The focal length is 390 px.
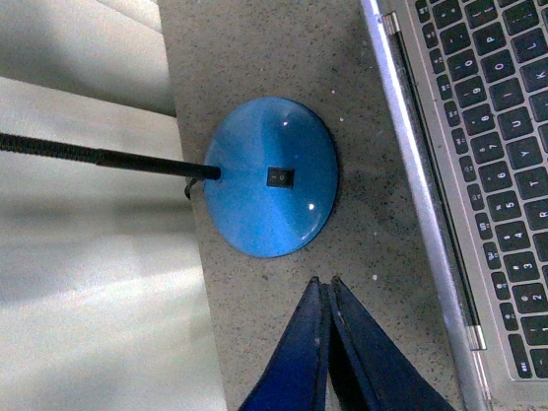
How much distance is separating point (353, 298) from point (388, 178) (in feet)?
0.701

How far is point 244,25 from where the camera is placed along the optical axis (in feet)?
1.200

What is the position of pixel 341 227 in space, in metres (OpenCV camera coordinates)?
(0.053, 0.017, 0.308)

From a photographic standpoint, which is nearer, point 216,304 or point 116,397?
point 116,397

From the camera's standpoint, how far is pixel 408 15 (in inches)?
10.62

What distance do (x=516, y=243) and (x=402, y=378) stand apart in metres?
0.207

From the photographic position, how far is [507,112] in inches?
9.26

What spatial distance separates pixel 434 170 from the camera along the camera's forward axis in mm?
262

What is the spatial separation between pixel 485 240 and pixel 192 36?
33.5 cm

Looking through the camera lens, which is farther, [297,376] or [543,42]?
[543,42]

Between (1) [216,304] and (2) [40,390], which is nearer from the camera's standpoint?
(2) [40,390]

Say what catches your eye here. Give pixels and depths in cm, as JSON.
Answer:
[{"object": "thin black stem", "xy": [68, 151], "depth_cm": 24.0}]

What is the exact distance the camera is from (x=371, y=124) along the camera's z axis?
29.5 cm

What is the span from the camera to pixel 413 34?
267 millimetres

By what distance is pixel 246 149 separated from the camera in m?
0.328

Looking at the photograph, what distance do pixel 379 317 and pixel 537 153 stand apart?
0.151 meters

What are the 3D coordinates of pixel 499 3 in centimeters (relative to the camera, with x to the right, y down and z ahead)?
(14.0, -12.5, 23.8)

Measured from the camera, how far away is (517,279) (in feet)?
0.759
